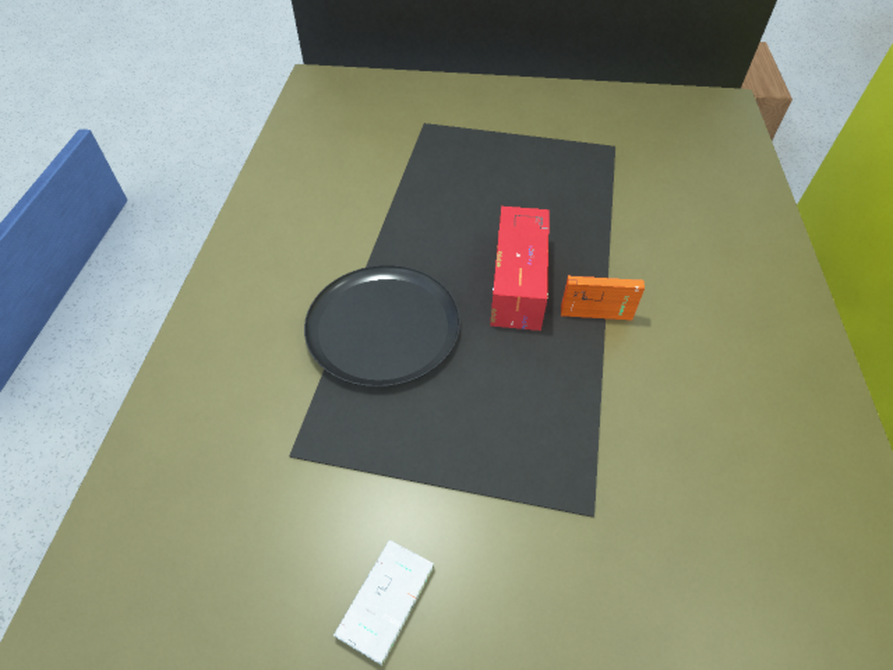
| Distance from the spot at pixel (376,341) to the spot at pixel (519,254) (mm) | 172 |
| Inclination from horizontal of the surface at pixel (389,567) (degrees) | 0 |
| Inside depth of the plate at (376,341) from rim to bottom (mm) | 9 |
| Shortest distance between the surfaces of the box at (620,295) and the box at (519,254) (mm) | 20 |
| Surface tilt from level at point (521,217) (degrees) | 0 |
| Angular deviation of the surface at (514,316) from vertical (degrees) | 0 |
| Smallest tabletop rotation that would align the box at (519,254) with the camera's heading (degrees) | 7 |
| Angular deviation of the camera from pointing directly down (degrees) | 38 |
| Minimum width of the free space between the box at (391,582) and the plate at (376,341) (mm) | 143 |
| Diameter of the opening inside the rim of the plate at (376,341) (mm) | 156 |
